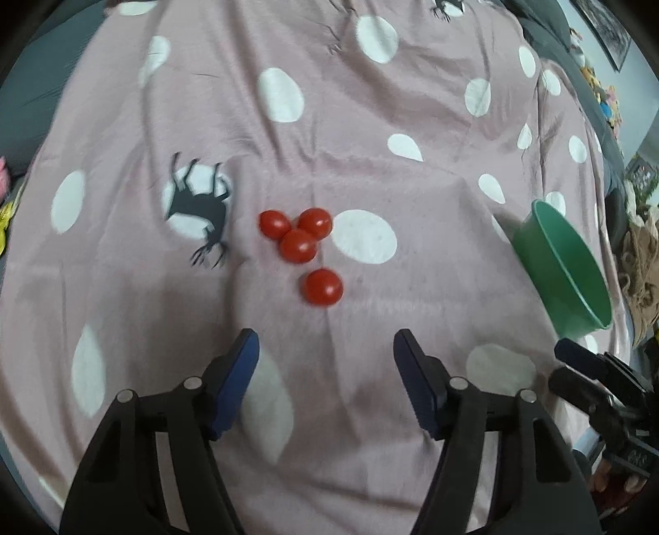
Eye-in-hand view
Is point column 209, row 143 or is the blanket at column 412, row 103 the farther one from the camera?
the blanket at column 412, row 103
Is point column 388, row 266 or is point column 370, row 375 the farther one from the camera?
point column 388, row 266
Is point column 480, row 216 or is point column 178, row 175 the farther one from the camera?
point column 480, row 216
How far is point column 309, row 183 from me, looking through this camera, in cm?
27 centimetres
